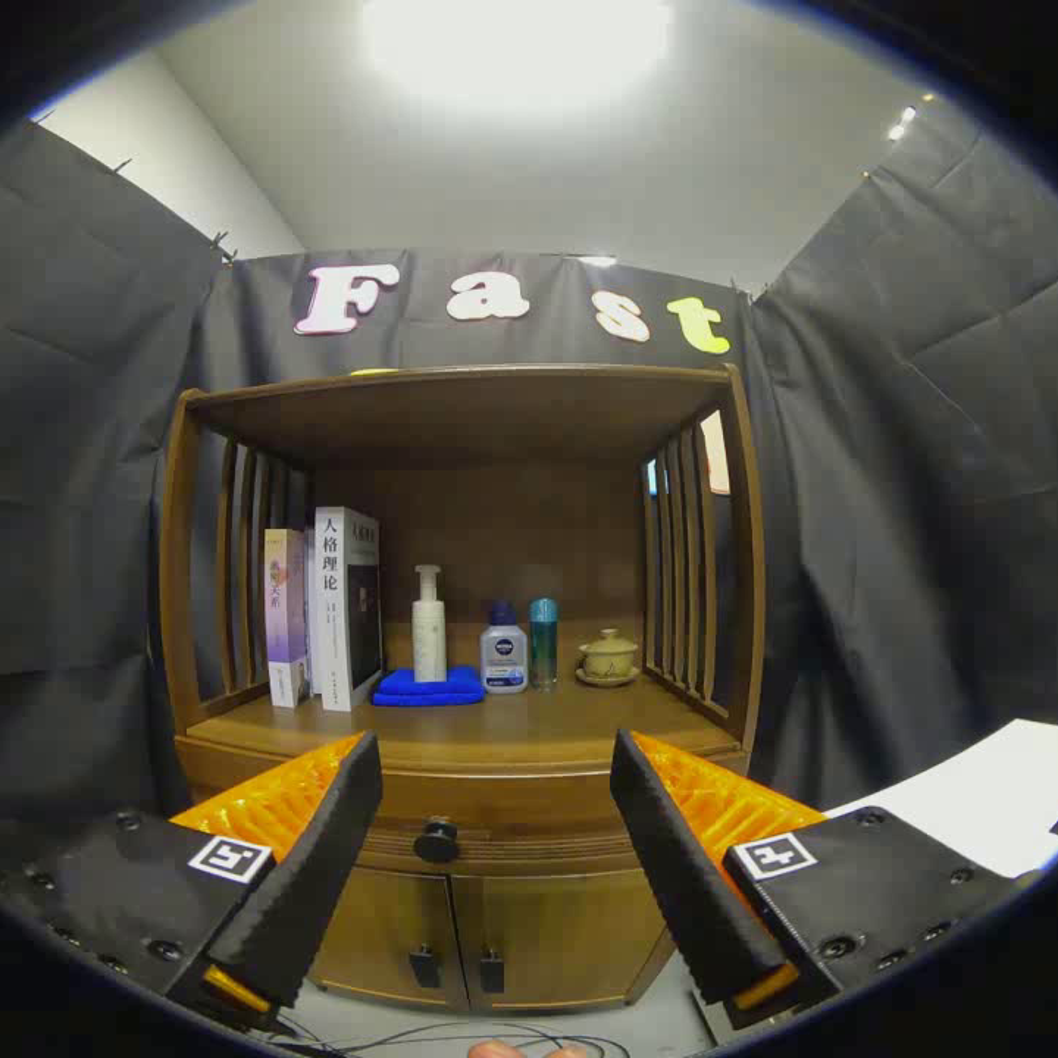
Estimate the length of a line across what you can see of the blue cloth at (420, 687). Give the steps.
Physical size ≈ 12.6 cm
Edge pixels: (377, 690), (480, 683)
Apparent size = √((480 - 377)² + (690 - 683)²) = 103 px
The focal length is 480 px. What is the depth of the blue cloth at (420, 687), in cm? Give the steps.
Depth = focal length · physical size / apparent size = 480 · 12.6 / 103 = 58.7 cm
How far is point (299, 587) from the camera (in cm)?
53.5
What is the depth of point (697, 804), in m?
0.093
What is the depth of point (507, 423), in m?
0.551
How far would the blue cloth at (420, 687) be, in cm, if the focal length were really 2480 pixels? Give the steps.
Depth = focal length · physical size / apparent size = 2480 · 12.6 / 103 = 303.4 cm
